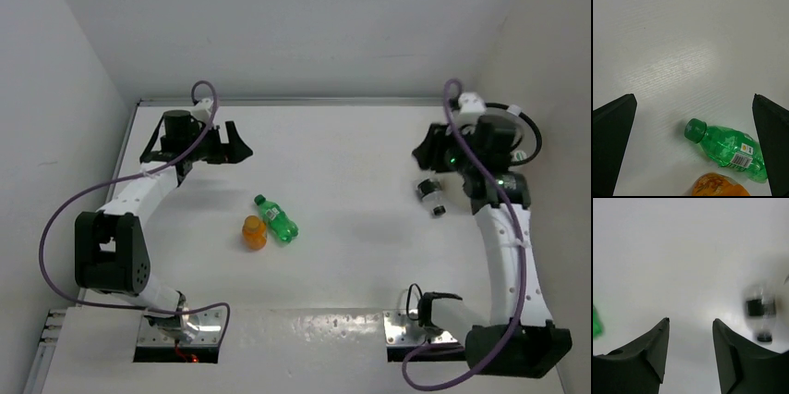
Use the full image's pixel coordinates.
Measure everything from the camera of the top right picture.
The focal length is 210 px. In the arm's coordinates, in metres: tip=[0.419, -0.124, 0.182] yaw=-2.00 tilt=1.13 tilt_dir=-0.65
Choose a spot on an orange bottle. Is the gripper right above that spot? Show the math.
Orange bottle: at (721, 189)
Spot straight below the gripper: (646, 109)
Error right in the image ≈ 0.097 m
Error up in the image ≈ -0.107 m
Image right, in the arm's axes = (cos(yaw), sin(yaw)) = (cos(-2.00), sin(-2.00)) = (-0.416, -0.909)
Image up, in the arm's axes = (-sin(yaw), cos(yaw)) = (0.909, -0.416)
Move = error right × image right + error up × image up = 0.097 × (-0.416, -0.909) + (-0.107) × (0.909, -0.416) = (-0.138, -0.044) m
New position = tip + move = (0.419, -0.124) + (-0.138, -0.044) = (0.281, -0.168) m
Distance to move = √((-0.138)² + (-0.044)²) = 0.145 m
Lined up (within 0.02 m)? 0.145 ≥ 0.02, so no
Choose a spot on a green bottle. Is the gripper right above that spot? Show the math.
Green bottle: at (729, 143)
Spot straight below the gripper: (646, 109)
Error right in the image ≈ 0.104 m
Error up in the image ≈ -0.047 m
Image right, in the arm's axes = (cos(yaw), sin(yaw)) = (cos(-2.00), sin(-2.00)) = (-0.416, -0.909)
Image up, in the arm's axes = (-sin(yaw), cos(yaw)) = (0.909, -0.416)
Move = error right × image right + error up × image up = 0.104 × (-0.416, -0.909) + (-0.047) × (0.909, -0.416) = (-0.086, -0.075) m
New position = tip + move = (0.419, -0.124) + (-0.086, -0.075) = (0.333, -0.199) m
Distance to move = √((-0.086)² + (-0.075)²) = 0.114 m
Lined up (within 0.02 m)? 0.114 ≥ 0.02, so no
